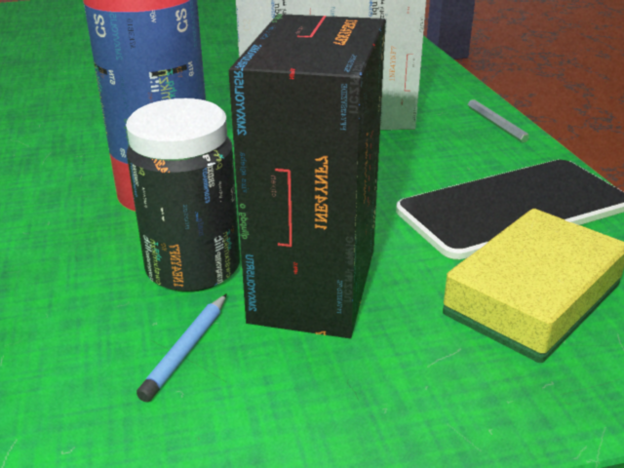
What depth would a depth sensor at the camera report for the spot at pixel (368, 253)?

approx. 45.4 centimetres

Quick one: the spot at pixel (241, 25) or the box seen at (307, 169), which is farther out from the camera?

the spot at pixel (241, 25)

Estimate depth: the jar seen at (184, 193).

approx. 40.8 centimetres

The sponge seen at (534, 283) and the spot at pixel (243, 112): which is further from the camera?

the sponge seen at (534, 283)

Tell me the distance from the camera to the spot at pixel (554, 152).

approx. 61.4 centimetres

